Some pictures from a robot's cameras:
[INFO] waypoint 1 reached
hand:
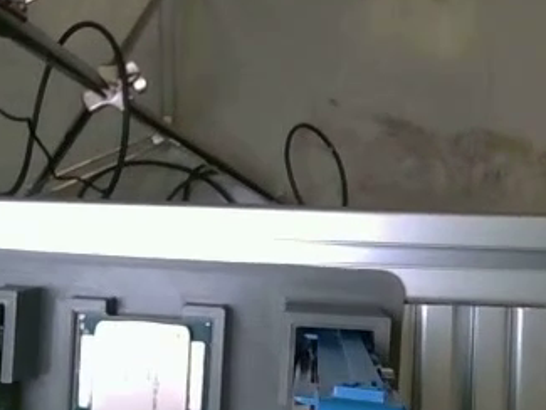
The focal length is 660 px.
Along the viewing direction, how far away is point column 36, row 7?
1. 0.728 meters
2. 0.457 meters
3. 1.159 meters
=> 3
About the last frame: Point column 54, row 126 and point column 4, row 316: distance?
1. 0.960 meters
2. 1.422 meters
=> 1
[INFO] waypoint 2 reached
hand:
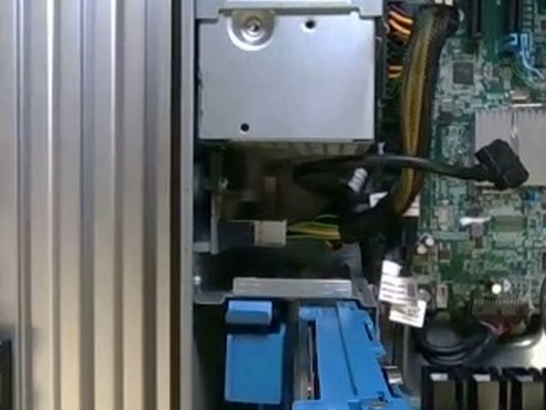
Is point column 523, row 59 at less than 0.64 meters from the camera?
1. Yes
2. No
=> 1
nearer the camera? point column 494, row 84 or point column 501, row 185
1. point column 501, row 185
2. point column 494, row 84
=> 1
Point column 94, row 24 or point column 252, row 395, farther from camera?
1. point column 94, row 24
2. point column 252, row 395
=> 1
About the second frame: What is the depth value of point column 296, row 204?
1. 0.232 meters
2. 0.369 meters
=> 2
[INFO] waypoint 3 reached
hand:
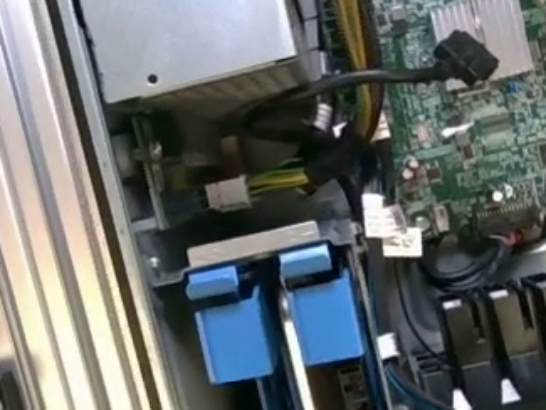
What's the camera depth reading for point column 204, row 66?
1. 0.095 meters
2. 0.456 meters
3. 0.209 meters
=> 3
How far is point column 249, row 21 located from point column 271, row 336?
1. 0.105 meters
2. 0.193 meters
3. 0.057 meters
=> 1
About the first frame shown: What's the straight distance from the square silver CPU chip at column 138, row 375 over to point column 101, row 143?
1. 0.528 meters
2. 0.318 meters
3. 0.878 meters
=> 3
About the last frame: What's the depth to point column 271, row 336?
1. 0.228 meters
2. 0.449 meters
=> 1
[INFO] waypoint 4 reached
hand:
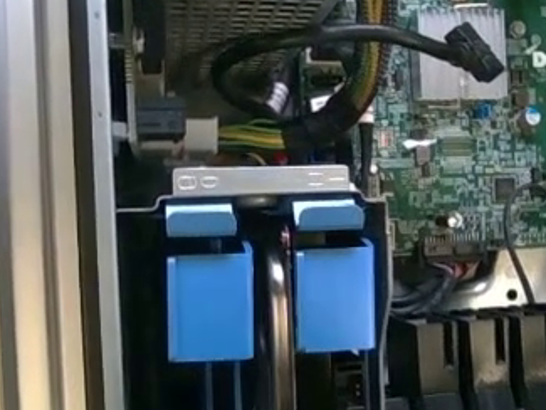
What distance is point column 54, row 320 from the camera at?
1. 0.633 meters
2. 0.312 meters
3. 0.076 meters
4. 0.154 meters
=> 2
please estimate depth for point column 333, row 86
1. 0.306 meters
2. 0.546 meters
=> 1
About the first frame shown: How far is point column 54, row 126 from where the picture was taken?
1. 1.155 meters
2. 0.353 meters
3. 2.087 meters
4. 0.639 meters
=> 1
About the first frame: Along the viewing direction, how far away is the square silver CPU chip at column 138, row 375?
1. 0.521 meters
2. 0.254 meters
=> 2
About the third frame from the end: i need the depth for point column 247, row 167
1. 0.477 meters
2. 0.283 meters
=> 2
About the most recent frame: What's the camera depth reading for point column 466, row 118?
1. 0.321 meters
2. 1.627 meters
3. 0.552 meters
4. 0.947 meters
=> 1
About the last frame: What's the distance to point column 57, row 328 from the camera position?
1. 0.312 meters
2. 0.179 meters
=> 1
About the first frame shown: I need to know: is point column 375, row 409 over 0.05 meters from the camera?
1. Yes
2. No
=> 1
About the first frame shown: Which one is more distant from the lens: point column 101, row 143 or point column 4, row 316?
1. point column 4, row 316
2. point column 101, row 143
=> 2
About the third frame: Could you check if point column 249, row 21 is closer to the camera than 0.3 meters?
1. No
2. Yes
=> 2
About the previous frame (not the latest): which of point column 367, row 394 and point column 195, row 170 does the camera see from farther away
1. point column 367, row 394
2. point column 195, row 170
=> 2
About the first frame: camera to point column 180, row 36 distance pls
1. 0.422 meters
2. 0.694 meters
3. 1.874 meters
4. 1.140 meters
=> 4
